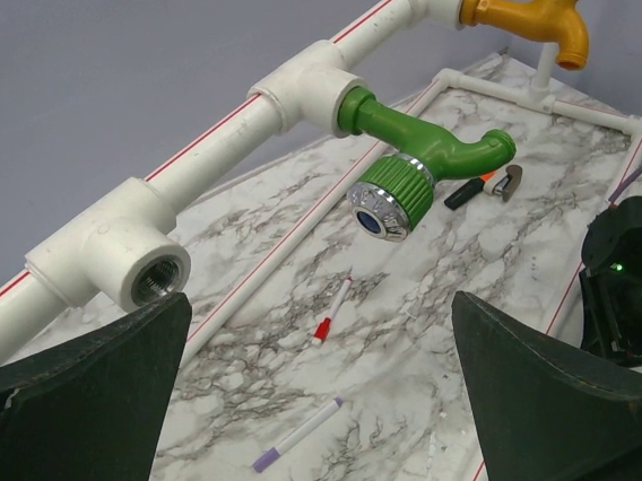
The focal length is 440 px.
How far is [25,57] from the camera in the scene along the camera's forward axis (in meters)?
0.55

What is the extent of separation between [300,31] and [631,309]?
60.1cm

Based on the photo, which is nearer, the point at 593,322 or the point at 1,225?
the point at 593,322

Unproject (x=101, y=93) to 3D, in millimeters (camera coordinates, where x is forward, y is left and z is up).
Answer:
(621, 302, 203)

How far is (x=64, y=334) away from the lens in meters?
0.66

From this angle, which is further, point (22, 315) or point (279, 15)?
point (279, 15)

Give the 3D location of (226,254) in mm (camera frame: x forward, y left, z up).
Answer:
(712, 150, -23)

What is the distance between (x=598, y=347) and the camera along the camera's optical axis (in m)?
0.46

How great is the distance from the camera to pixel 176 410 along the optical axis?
55.8 cm

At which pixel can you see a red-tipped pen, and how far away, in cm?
(331, 309), 61.3 cm

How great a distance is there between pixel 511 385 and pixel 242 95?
0.71 metres

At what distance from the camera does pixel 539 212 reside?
0.67m

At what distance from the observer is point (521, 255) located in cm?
62.3

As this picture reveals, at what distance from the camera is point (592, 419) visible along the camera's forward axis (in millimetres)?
66

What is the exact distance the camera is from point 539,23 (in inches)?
11.86

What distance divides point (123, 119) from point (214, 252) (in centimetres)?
23.7

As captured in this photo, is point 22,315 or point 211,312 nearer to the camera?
point 22,315

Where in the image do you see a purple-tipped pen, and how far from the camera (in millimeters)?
[297, 435], 512 millimeters

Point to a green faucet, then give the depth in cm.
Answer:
(427, 156), 22.7 cm

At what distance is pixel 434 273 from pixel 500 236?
12.1 cm

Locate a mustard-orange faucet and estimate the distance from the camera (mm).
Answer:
[529,16], 303 mm

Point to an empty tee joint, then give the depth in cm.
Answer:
[146, 268], 20.0 cm
